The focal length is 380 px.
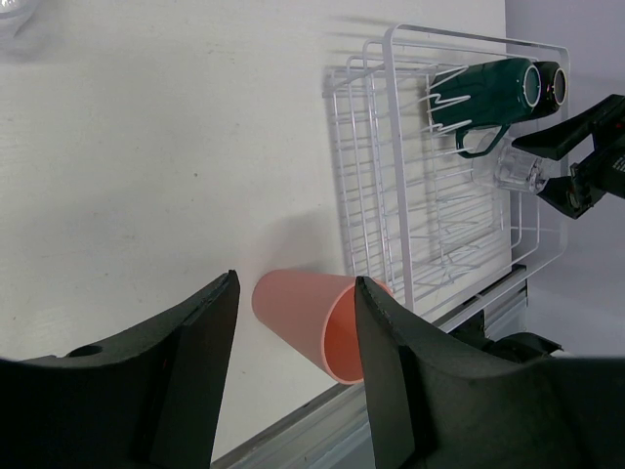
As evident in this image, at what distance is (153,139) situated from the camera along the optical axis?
1.040 ft

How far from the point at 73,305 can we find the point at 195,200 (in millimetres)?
128

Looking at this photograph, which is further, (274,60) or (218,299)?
(274,60)

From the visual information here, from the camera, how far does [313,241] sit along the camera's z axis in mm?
434

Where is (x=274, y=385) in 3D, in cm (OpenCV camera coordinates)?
(-4.0, 16.3, 41.9)

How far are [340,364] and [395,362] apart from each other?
0.256 metres

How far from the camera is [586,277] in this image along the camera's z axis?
0.705 metres

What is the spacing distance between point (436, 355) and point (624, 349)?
32.42 inches

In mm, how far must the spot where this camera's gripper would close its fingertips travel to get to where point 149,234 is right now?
217

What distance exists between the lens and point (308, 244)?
0.429m

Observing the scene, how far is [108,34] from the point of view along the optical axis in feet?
0.950

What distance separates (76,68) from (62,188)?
8.8 cm

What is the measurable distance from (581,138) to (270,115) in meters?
0.376

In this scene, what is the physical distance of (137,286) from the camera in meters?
0.320

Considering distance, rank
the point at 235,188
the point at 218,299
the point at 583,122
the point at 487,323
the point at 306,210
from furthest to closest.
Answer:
the point at 487,323
the point at 583,122
the point at 306,210
the point at 235,188
the point at 218,299

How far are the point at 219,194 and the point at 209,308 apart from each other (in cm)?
26.3

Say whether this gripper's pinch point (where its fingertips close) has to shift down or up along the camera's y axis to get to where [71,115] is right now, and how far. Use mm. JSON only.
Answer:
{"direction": "up", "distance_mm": 107}

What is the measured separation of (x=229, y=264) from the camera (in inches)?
14.59

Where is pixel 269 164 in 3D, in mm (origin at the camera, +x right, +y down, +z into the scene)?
(-43, -73, 389)

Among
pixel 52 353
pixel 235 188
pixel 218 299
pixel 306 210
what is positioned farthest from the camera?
pixel 306 210

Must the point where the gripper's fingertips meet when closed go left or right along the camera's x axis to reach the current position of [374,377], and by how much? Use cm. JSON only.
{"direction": "right", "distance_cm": 2.3}

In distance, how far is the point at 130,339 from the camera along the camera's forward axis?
0.082 metres

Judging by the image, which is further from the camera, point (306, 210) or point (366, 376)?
point (306, 210)

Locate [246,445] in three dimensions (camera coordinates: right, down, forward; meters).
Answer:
(-0.068, 0.221, 0.403)

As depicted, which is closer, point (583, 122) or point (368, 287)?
point (368, 287)

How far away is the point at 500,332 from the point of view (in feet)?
2.446

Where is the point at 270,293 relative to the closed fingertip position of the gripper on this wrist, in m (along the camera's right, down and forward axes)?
(-0.032, 0.036, 0.214)
